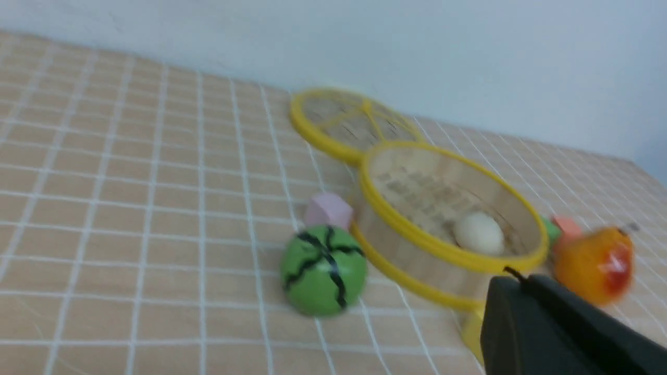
The watermelon less wide than 4 centimeters? Answer yes or no. No.
